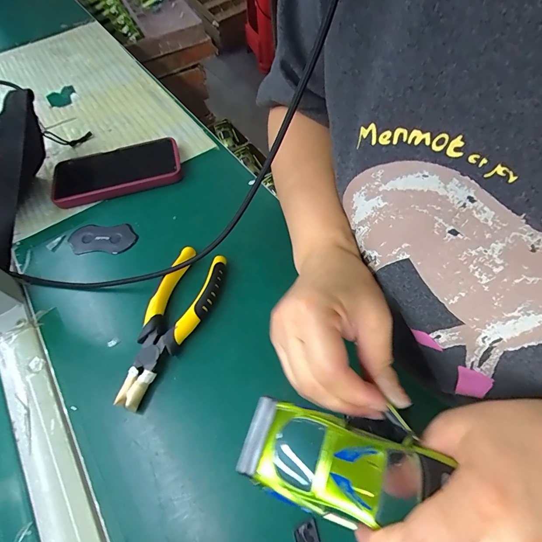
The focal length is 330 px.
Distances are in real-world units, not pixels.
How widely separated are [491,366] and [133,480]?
0.907 feet

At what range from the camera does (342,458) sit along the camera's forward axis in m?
0.18

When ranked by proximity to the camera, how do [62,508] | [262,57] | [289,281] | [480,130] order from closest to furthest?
[480,130] → [62,508] → [289,281] → [262,57]

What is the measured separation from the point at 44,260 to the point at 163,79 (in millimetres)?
758

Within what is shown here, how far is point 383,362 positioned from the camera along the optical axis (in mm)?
210

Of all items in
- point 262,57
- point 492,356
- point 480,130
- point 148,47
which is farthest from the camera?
point 262,57

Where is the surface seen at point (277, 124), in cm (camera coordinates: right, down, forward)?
(0.7, -15.8, 36.0)

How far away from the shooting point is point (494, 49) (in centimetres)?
16.0

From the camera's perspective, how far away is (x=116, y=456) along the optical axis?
0.905 ft

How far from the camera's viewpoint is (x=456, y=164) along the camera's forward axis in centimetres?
18.7

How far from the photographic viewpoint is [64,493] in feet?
0.85

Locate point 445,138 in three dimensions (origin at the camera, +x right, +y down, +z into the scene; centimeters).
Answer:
(9.8, -7.5, 18.8)

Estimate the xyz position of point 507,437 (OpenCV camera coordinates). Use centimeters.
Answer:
(11.8, 8.3, 16.6)

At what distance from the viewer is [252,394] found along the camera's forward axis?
29.6cm

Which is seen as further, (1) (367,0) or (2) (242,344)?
(2) (242,344)

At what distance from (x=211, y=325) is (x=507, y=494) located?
0.815 ft

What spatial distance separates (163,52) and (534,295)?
102.7 centimetres

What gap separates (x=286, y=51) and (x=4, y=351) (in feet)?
1.24

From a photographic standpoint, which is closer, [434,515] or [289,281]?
[434,515]

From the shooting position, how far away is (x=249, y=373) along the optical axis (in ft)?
1.00

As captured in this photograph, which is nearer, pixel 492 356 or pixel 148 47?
pixel 492 356

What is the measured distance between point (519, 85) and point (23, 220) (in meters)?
0.49

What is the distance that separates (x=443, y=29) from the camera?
6.71 inches
